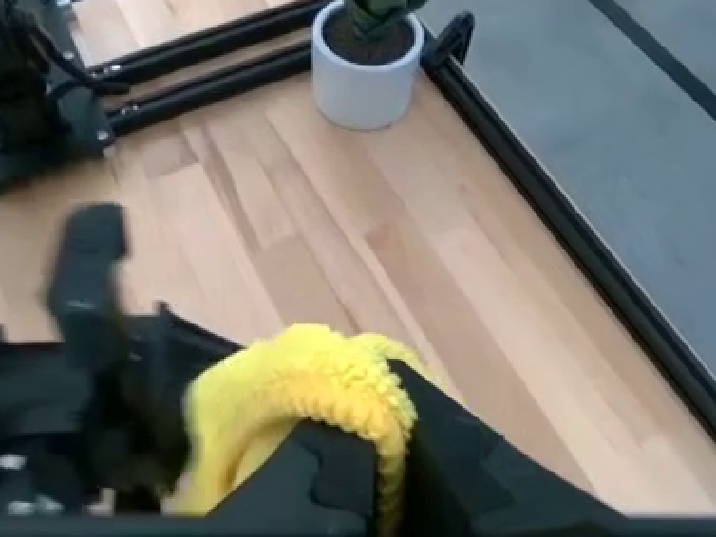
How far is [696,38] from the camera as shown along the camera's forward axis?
6.534 feet

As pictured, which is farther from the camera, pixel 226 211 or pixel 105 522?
pixel 226 211

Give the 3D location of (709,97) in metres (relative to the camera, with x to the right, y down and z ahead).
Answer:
(1.030, -0.502, 1.873)

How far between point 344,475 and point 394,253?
17.92 inches

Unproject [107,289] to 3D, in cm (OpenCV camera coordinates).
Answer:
(-8.0, 0.7, 19.3)

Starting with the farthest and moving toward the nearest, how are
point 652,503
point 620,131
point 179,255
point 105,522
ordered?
point 620,131, point 179,255, point 652,503, point 105,522

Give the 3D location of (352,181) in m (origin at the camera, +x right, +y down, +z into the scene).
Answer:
(-0.006, -0.077, 0.550)

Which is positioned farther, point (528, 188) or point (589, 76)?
point (589, 76)

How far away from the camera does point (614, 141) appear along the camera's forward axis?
1771 millimetres

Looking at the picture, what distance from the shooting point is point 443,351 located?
0.478m

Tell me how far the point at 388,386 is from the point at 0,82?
478 mm

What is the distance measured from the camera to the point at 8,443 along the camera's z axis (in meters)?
0.216

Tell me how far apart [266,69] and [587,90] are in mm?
1518

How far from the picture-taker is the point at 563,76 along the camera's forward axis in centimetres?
187.7

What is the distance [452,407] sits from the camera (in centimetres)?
8.2

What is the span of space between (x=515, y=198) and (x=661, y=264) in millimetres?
1206

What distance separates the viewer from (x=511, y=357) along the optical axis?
47.9cm

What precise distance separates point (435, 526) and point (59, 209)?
0.527 meters

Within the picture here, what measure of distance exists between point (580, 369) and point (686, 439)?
0.087 m

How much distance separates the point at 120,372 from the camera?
0.218 meters

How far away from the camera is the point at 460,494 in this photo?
2.37 inches

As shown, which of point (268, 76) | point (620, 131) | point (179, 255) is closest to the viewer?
point (179, 255)

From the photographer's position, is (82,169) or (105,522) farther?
(82,169)
